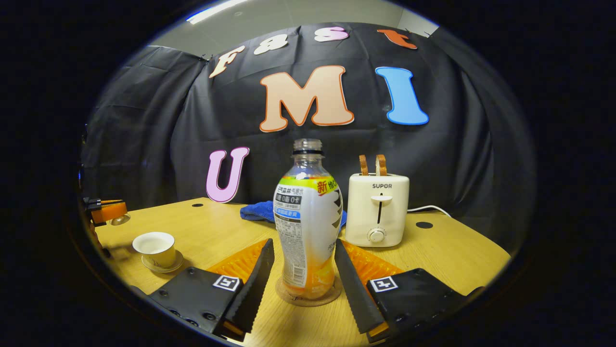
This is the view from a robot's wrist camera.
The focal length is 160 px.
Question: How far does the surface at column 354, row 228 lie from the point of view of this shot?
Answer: 0.288 m

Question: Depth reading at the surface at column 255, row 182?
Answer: 0.651 m

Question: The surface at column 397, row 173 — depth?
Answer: 0.455 m

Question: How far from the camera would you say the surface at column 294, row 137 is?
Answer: 0.573 m

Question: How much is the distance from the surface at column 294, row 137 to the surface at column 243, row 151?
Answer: 0.251 m

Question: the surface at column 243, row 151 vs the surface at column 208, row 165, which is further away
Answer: the surface at column 208, row 165

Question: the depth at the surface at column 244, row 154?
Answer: 0.635 m

